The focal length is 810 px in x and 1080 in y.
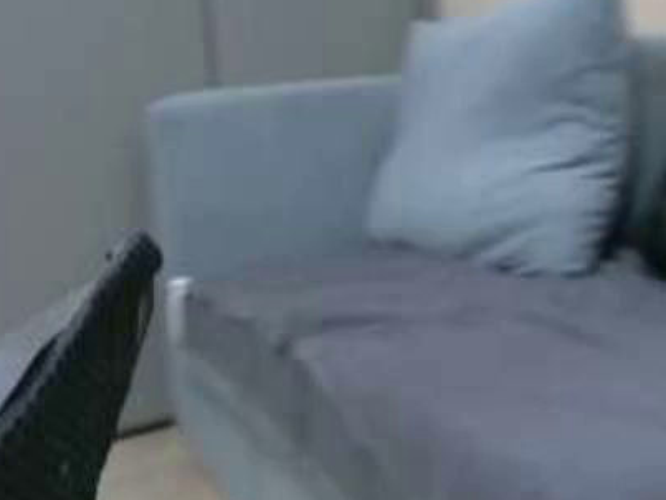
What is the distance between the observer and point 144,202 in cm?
187.9

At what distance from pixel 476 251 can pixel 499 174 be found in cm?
10.2

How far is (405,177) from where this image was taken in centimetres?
149.8

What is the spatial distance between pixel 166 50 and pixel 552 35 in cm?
95.3

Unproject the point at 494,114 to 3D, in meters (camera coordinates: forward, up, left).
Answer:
(1.340, 0.171, -0.274)

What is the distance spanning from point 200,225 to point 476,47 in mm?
653

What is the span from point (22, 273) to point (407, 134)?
0.852 meters

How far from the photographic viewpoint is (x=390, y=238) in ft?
4.932

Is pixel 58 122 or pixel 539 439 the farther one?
pixel 58 122

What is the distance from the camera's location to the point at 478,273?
47.70 inches

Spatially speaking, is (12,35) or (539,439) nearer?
(539,439)

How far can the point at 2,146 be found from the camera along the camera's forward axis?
1.765 m

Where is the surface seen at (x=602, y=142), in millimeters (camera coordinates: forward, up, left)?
(1218, 126, -420)

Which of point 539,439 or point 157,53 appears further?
point 157,53

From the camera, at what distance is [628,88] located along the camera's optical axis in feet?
4.121

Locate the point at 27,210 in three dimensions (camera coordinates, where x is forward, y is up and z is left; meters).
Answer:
(1.790, 0.060, 0.632)

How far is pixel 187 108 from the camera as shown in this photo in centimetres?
172.7

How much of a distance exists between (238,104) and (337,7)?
0.423 m

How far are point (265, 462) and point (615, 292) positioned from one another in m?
0.492

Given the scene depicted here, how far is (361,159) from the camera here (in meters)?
1.854

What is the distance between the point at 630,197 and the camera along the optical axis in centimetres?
125.6
